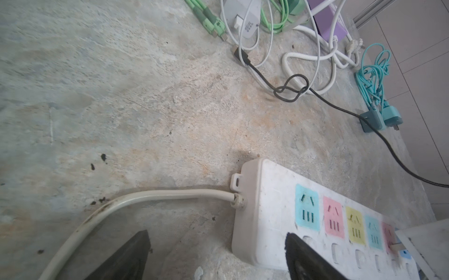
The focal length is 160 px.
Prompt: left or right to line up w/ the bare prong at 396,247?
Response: right

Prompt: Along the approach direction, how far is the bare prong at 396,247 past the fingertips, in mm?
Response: about 67 mm

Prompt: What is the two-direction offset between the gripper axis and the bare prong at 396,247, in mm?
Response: 241 mm to the right / 114 mm down

